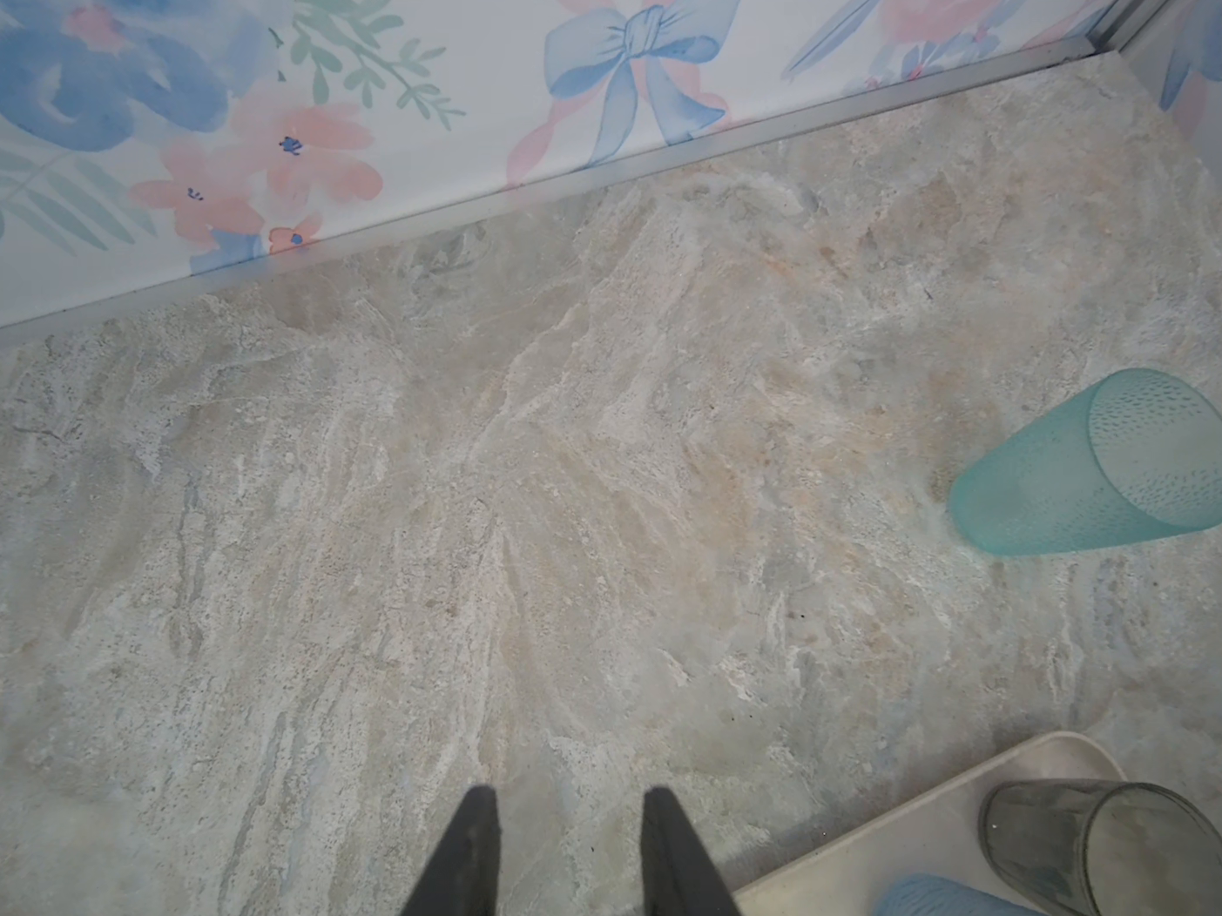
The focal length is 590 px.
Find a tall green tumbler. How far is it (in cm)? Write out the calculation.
Location: (1120, 470)
Edges: (1077, 395), (1106, 546)
Apparent size = √((1106 - 1077)² + (546 - 395)²) = 154 px
Actual size ≈ 7.5 cm
Distance from the camera = focal length × actual size / apparent size = 590 × 7.5 / 154 = 28.7 cm
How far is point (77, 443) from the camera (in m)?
0.360
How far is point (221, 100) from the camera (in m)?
0.330
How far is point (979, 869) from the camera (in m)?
0.331
